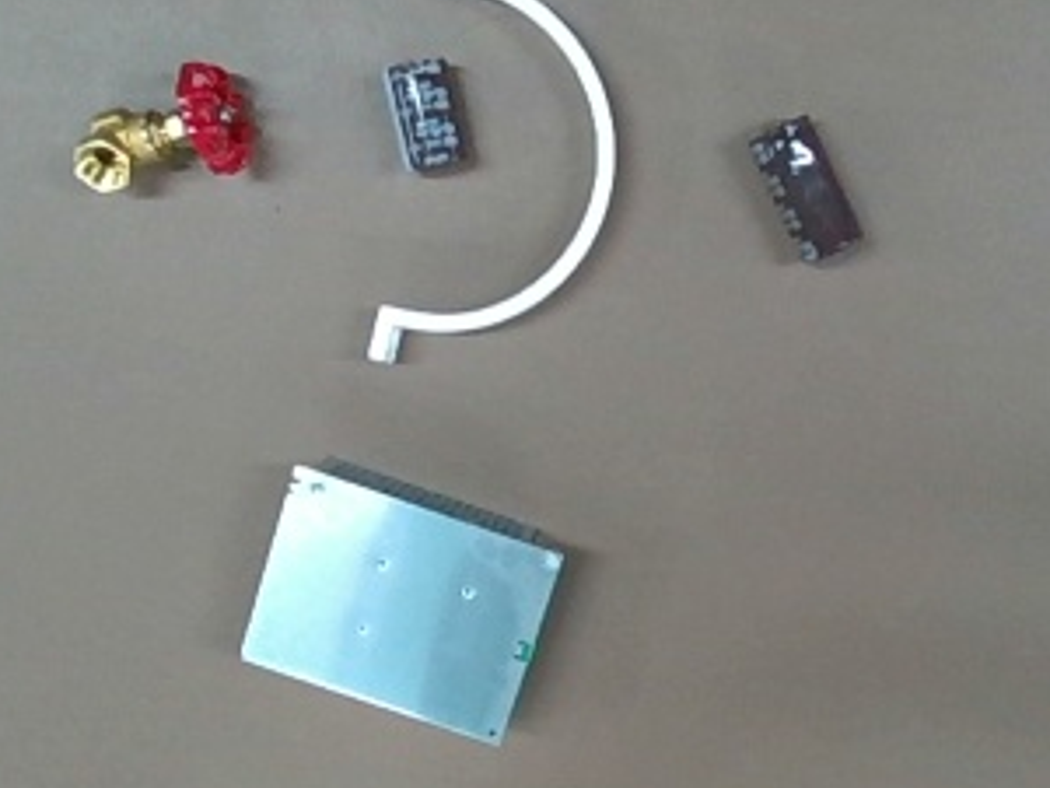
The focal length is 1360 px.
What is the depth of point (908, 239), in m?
0.628
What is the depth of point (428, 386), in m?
0.651
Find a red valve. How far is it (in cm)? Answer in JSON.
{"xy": [215, 110], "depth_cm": 59.5}
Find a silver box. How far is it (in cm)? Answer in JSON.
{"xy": [404, 600], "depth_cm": 63.1}
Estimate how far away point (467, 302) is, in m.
0.643
